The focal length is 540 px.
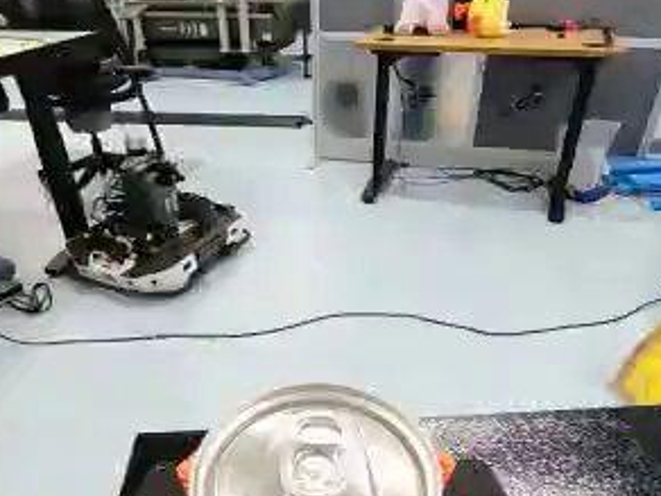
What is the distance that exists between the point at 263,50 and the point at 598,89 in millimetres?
3348

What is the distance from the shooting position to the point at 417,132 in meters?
3.063

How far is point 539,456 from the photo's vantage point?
0.316m

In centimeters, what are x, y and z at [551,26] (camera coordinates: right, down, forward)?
(102.1, -100.4, 277.9)

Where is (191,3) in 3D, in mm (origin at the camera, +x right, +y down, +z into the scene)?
(-1258, -2136, 5285)

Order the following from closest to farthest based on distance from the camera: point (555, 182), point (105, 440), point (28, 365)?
1. point (105, 440)
2. point (28, 365)
3. point (555, 182)

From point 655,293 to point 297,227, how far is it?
4.797ft

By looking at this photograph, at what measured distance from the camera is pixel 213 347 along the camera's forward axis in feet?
5.611

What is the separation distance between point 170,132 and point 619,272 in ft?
9.707

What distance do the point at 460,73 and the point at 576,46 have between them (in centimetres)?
66.5

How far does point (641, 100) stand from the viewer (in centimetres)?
284.5

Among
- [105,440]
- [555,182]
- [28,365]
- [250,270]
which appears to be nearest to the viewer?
[105,440]

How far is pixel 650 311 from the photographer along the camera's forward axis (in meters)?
1.917

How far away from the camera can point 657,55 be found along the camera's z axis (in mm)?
2757

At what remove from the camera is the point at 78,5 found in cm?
223.3

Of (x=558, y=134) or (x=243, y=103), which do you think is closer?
(x=558, y=134)

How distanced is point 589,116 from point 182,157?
2264mm

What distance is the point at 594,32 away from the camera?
2.634 m

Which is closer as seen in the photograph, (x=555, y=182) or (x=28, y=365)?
(x=28, y=365)

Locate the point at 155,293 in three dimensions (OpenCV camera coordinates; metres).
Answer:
(-0.658, 0.173, 2.007)

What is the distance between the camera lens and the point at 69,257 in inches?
86.27

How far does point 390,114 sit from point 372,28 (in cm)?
41.2
